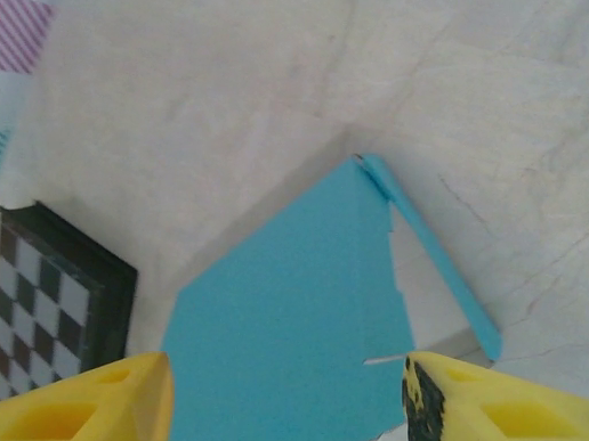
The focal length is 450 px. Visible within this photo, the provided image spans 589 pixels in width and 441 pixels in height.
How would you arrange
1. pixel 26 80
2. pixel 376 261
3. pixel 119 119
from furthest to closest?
pixel 26 80 → pixel 119 119 → pixel 376 261

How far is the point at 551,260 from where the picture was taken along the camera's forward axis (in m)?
0.242

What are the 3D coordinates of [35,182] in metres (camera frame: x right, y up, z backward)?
(-0.293, 0.043, -0.494)

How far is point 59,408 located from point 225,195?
0.938 ft

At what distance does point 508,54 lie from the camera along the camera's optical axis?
234 millimetres

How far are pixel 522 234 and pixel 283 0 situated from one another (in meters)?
0.208

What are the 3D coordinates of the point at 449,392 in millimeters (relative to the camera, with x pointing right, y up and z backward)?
(25, -28, -73)

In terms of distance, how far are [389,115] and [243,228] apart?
5.57 inches

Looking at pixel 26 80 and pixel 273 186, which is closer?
pixel 273 186

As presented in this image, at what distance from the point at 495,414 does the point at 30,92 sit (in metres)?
0.535

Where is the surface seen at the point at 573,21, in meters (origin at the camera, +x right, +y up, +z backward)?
(0.136, 0.097, -0.218)

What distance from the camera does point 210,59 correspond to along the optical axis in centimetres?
33.5

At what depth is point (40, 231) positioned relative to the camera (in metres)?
0.444

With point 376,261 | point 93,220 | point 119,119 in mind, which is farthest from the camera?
point 93,220

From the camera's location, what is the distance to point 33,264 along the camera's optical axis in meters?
0.448

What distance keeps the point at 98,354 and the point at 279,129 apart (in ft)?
0.942

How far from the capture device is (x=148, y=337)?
1.424ft

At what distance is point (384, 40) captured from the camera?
0.872 feet

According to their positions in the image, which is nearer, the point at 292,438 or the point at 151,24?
the point at 292,438

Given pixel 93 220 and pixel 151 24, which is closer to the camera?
pixel 151 24

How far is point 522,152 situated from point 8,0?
449 millimetres

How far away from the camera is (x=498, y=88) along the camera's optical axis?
9.44 inches

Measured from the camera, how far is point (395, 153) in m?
0.275
